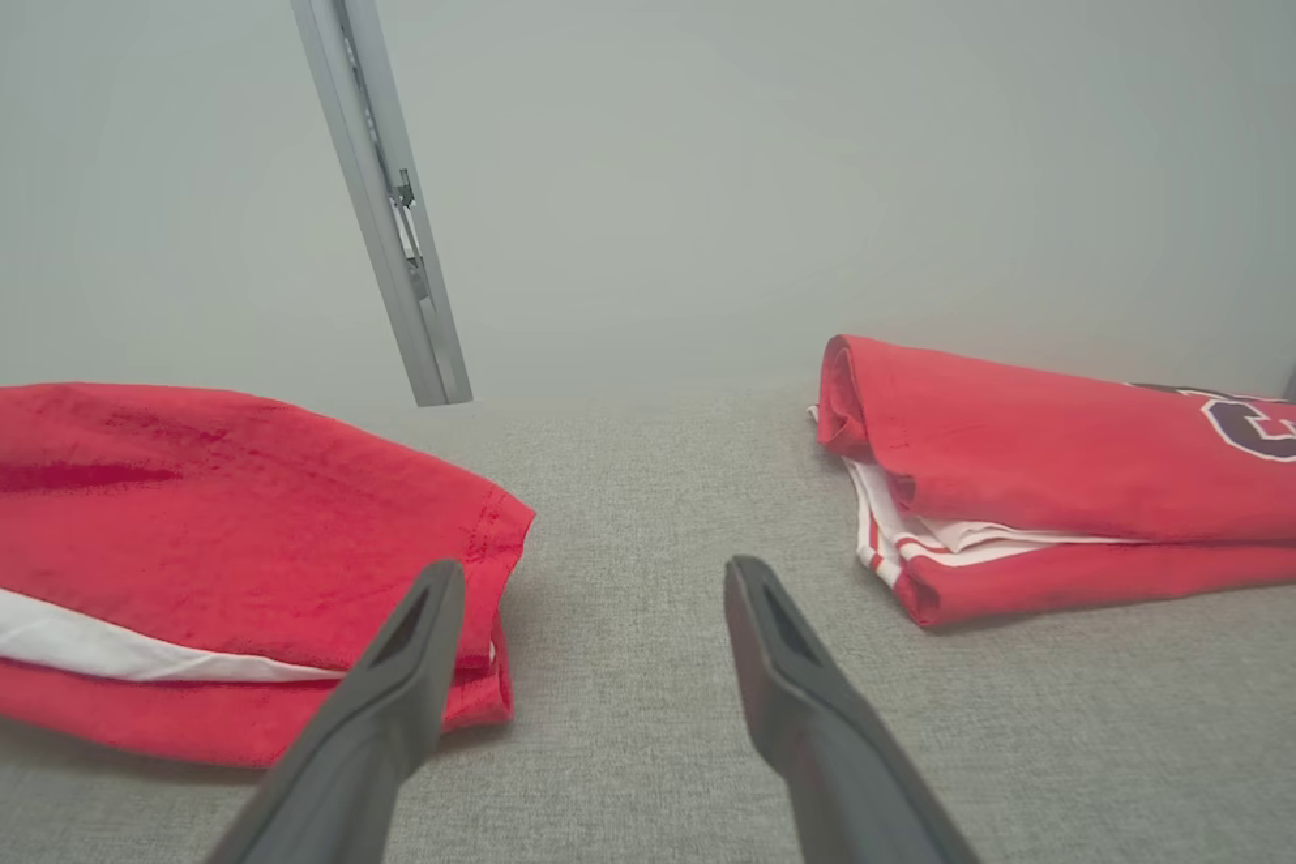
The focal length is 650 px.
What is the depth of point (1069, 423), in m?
0.268
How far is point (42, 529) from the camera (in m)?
0.220
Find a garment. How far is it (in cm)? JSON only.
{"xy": [112, 559], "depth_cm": 21.2}
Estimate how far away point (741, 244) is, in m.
0.664
